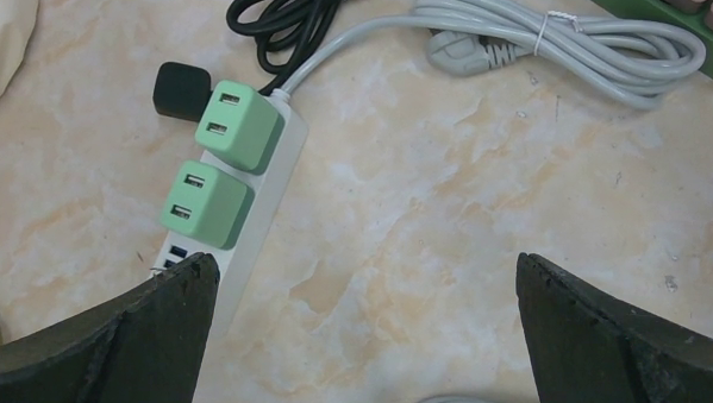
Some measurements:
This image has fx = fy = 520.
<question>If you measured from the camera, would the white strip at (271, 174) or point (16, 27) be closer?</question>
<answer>white strip at (271, 174)</answer>
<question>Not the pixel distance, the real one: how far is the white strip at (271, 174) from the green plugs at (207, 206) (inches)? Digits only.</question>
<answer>2.4</answer>
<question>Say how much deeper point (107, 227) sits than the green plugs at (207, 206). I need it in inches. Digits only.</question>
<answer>4.0</answer>
